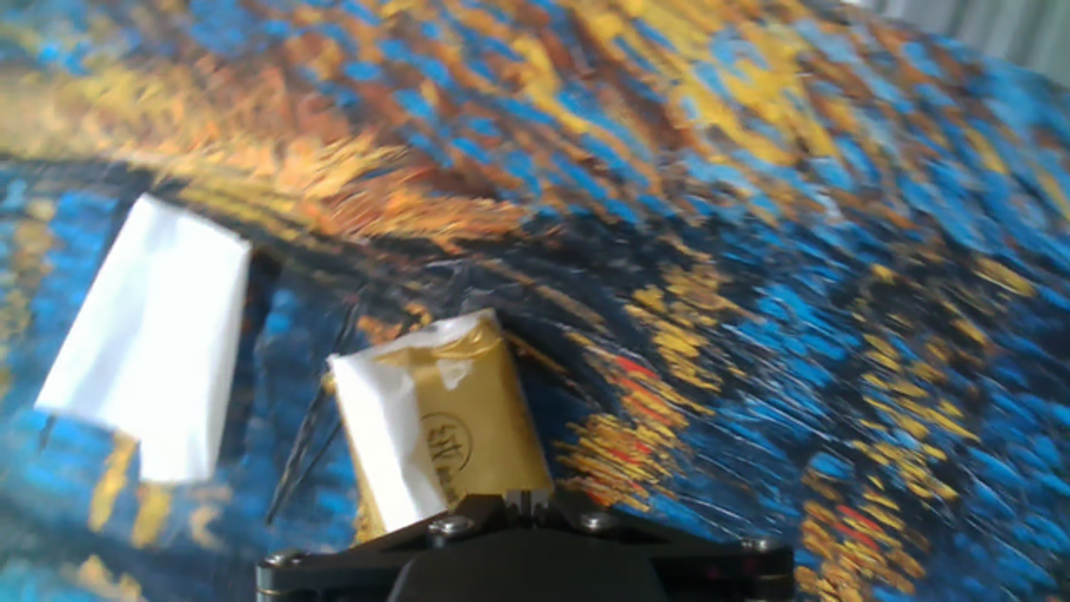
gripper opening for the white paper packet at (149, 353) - 0.091 m
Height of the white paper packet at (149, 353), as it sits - 0.018 m
